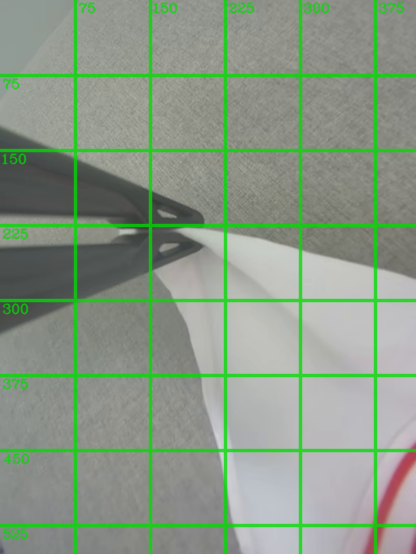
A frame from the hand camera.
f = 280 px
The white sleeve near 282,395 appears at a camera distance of 0.11 m.
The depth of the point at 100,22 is 0.21 m.
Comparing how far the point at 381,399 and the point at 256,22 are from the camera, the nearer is the point at 381,399.
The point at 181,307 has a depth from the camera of 0.13 m.
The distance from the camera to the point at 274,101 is 0.13 m.
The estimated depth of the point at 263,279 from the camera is 0.11 m.
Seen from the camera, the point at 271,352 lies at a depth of 0.11 m.
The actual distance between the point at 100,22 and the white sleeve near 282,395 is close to 0.30 m.
